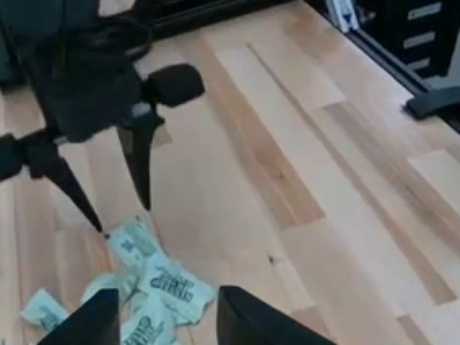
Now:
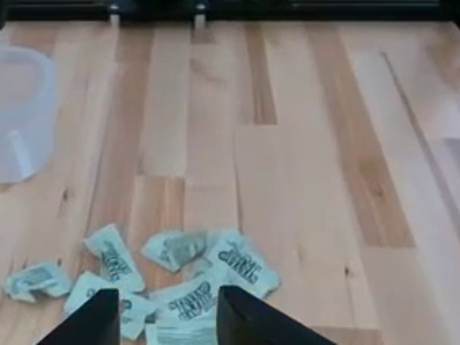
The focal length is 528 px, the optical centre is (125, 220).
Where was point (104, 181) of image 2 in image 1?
[26, 248]
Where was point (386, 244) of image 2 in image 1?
[298, 223]
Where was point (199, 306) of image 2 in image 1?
[145, 342]
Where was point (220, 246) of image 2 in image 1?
[150, 274]
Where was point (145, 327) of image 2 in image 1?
out of view
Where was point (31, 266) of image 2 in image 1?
out of view
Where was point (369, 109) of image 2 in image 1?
[250, 101]
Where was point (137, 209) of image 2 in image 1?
[63, 265]
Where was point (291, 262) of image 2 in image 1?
[219, 268]
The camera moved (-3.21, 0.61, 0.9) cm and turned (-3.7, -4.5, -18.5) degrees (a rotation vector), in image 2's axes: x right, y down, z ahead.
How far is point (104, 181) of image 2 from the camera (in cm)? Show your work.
In image 1: (26, 248)
Lens distortion: small
Without the rotation = (26, 248) rotated by (3.7, 4.5, 18.5) degrees = (69, 188)
Parallax in x = 69 − 104 = -35 px
Pixels from centre = 69 − 125 = -56 px
Depth = (focal length × move right − pixels from centre × move ahead) ÷ parallax = (528 × (-3.21) − (-56) × 0.9) ÷ (-35) = (-1694.88 − (-50.4)) ÷ (-35) = -1644.48 ÷ (-35) = 47.0 cm
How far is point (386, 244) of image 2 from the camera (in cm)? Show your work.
In image 1: (298, 223)
Lens distortion: small
Without the rotation = (298, 223) rotated by (3.7, 4.5, 18.5) degrees = (339, 252)
Parallax in x = 339 − 386 = -47 px
Pixels from centre = 339 − 125 = 214 px
Depth = (focal length × move right − pixels from centre × move ahead) ÷ parallax = (528 × (-3.21) − 214 × 0.9) ÷ (-47) = (-1694.88 − 192.6) ÷ (-47) = -1887.48 ÷ (-47) = 40.2 cm
